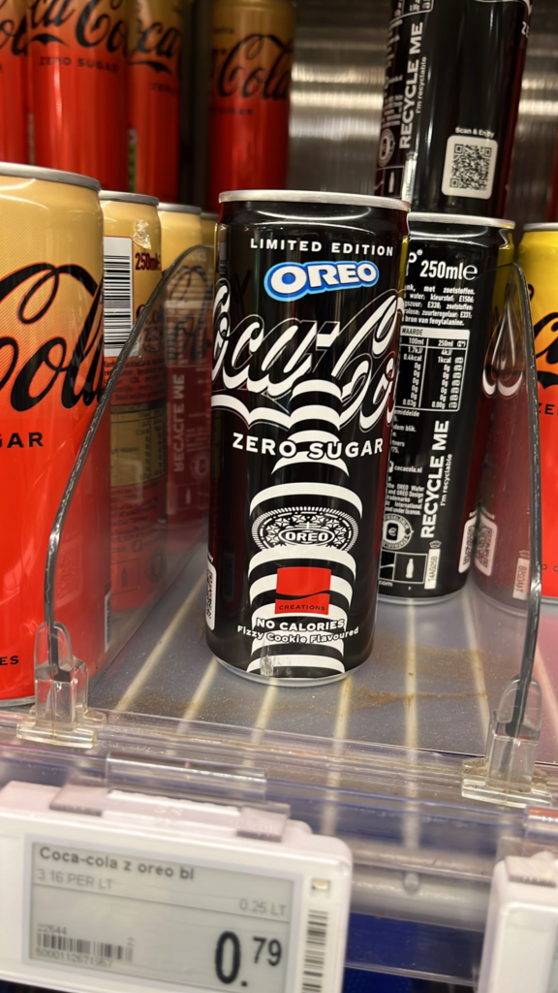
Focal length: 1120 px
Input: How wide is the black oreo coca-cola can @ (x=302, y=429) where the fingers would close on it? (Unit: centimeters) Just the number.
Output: 4.9
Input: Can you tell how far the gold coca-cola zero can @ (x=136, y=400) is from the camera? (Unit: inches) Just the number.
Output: 13.9
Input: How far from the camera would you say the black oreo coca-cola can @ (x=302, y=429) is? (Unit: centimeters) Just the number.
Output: 30.8
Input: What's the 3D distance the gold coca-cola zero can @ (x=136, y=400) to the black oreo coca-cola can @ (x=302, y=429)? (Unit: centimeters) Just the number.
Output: 6.9
